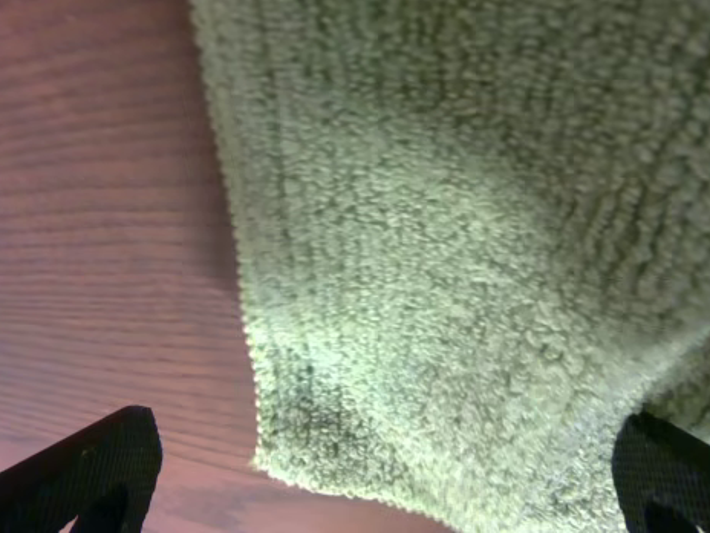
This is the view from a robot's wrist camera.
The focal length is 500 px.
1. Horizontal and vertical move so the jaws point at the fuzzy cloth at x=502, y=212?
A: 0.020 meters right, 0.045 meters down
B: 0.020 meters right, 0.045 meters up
B: 0.020 meters right, 0.045 meters up
